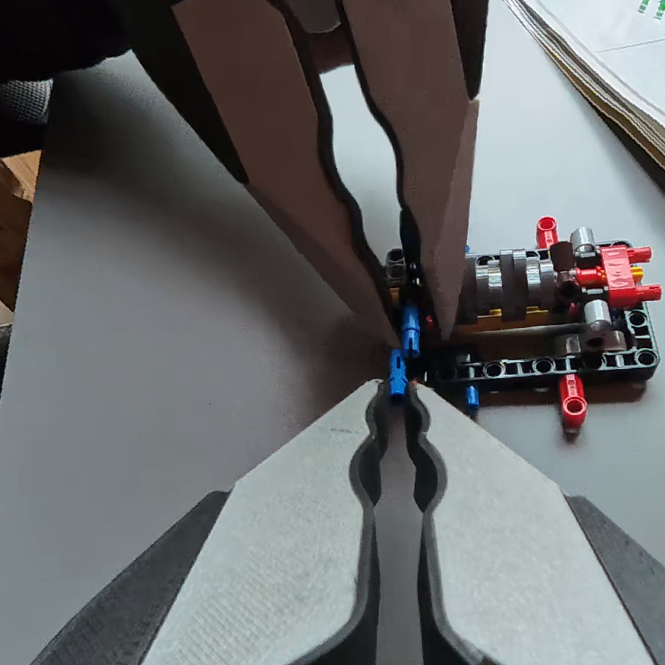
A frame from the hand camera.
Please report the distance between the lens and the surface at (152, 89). It's roughly 0.353 m from the lens.
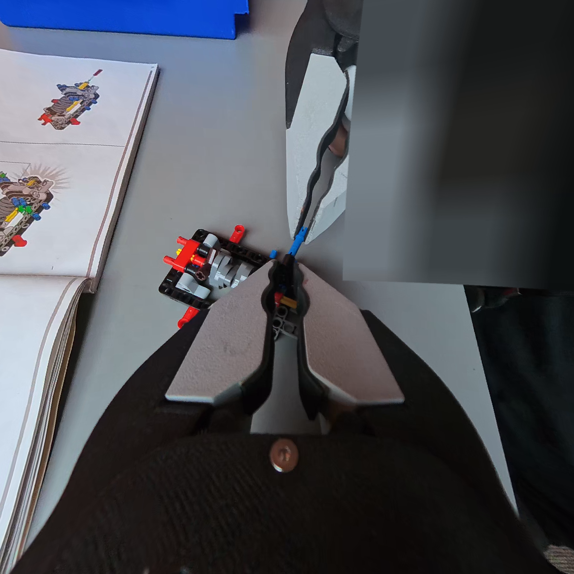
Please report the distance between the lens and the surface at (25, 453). It's roughly 0.123 m from the lens.
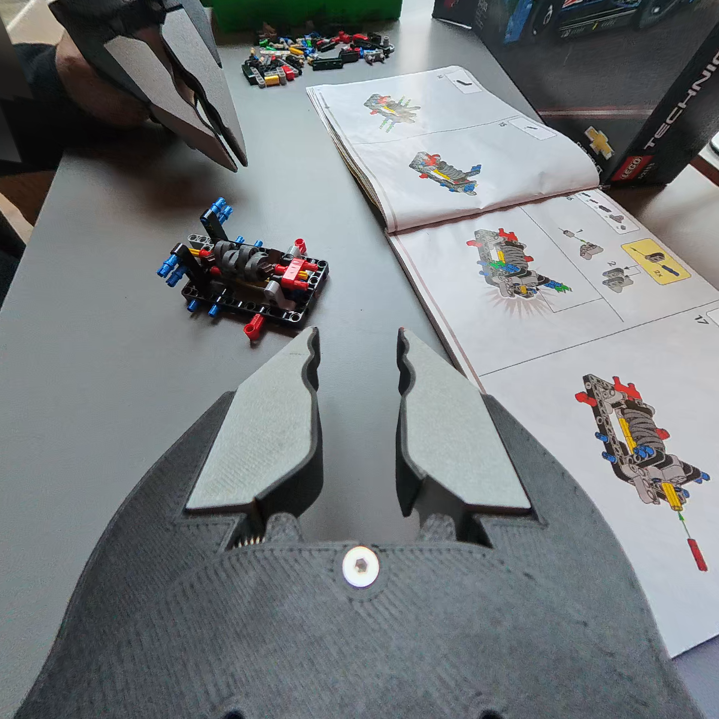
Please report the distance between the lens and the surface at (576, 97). It's roughly 0.278 m from the lens.
